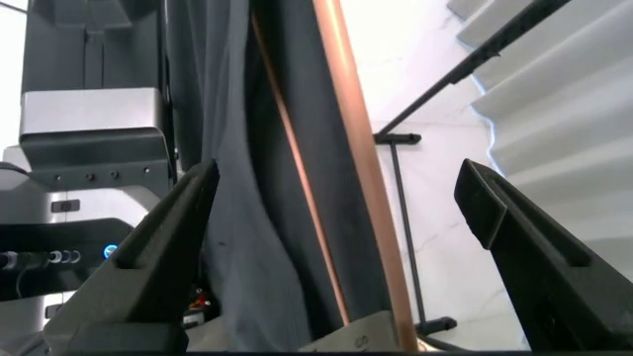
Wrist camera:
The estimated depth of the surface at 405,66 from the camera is 1.43 m.
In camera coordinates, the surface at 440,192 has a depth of 1.32 m.
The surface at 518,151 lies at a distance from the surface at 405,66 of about 0.61 m.
